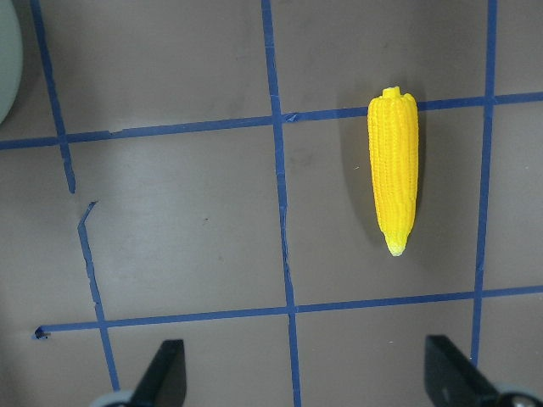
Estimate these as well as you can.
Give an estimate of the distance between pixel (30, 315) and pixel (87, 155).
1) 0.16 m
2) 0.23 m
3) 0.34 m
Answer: 2
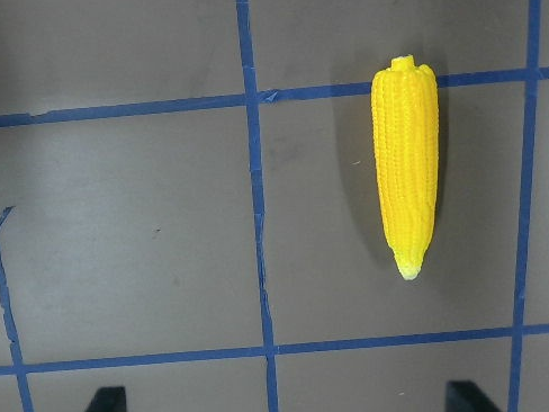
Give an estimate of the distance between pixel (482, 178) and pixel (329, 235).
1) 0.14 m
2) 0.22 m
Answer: 1
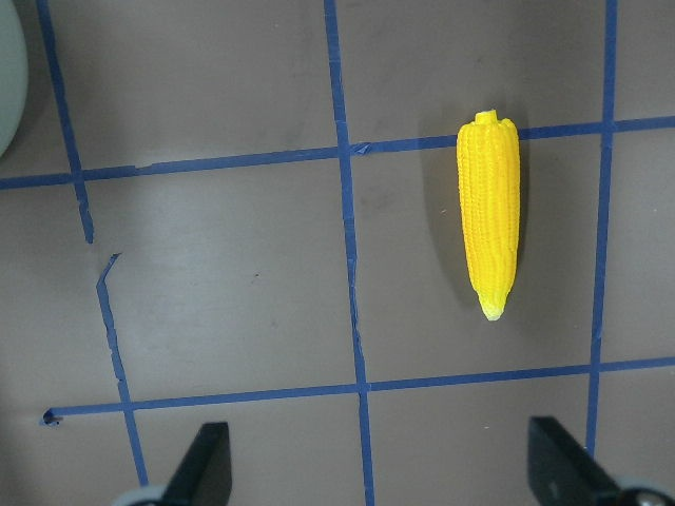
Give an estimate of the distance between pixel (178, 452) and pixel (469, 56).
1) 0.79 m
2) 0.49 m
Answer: 2
